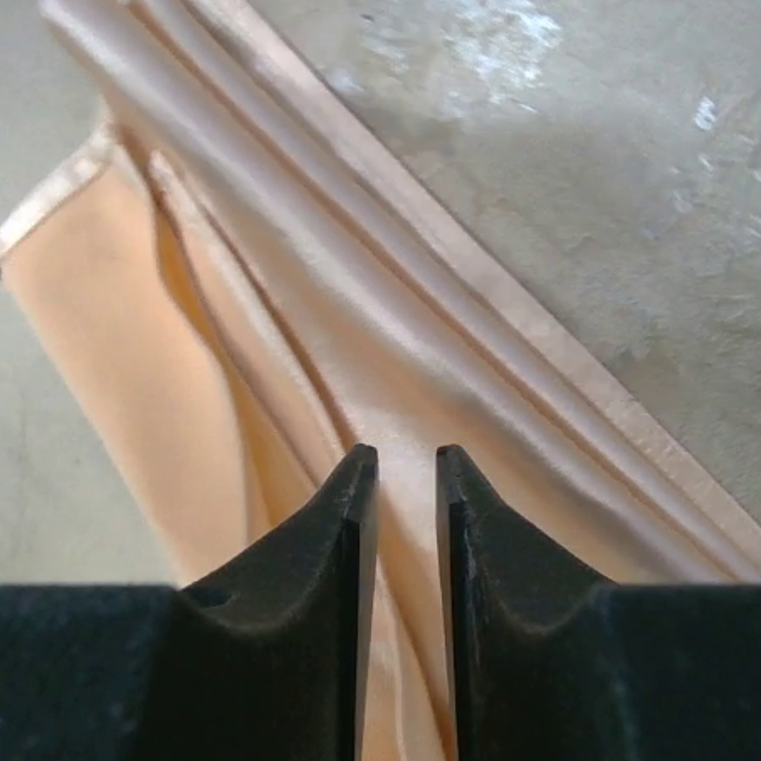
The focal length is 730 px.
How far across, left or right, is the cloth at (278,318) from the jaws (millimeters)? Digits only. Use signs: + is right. -37
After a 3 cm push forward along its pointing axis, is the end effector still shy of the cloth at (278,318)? Yes.
